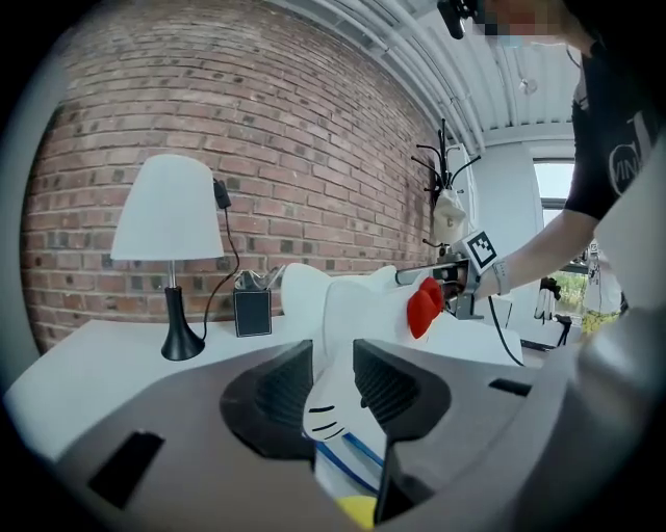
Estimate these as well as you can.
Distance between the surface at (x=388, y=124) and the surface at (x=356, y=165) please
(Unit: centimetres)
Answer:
51.5
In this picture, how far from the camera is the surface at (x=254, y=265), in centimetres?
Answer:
45.2
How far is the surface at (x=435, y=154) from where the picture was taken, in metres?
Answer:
1.051
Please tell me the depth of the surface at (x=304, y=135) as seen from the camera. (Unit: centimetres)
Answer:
48.6
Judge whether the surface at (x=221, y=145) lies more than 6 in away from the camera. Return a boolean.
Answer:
true
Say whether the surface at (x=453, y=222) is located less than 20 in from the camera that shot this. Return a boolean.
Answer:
false
